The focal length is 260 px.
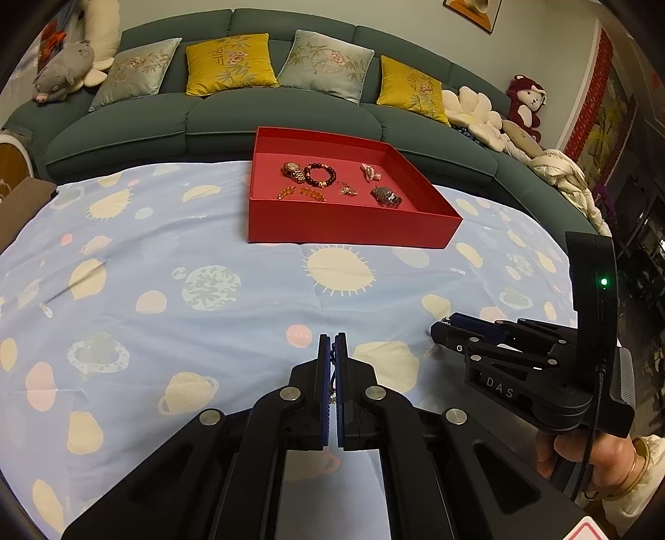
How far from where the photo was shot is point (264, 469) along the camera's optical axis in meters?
0.048

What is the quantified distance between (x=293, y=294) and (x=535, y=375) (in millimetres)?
185

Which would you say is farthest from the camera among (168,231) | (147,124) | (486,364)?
(147,124)

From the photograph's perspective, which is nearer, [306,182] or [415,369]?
[415,369]

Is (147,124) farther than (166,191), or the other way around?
(147,124)

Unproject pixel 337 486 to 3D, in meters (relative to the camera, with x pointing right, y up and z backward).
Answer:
(0.002, -0.125, -0.119)

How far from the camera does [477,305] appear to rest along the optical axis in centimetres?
25.2

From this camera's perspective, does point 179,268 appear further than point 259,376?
Yes

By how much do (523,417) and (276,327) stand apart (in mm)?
176

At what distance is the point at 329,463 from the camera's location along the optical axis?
12.9cm

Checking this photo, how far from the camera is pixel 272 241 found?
0.244m

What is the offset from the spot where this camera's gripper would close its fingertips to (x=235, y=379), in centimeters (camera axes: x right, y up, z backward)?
(-6.5, -3.2, -2.2)

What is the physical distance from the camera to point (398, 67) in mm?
1018

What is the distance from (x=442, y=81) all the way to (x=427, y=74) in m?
0.122

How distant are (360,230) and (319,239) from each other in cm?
4.2

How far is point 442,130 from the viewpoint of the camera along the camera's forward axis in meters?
0.977

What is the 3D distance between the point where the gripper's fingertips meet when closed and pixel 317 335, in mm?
61

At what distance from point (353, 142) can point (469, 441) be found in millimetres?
452

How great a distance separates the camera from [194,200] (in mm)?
266

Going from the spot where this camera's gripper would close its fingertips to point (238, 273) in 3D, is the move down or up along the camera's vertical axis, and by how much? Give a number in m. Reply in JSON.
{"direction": "up", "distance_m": 0.040}

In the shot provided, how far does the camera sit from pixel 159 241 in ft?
0.697

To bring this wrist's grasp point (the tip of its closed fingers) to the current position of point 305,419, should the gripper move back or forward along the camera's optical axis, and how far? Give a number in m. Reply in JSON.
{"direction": "back", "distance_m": 0.058}

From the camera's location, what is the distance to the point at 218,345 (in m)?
0.165

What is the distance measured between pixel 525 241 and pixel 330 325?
1.522ft

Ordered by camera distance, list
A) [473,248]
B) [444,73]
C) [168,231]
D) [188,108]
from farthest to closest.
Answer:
[444,73] > [188,108] > [473,248] > [168,231]

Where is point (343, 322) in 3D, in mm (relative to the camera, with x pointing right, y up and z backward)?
(7, -34, -203)

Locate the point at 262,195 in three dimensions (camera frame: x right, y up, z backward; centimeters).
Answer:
(-8.8, 10.3, -29.7)
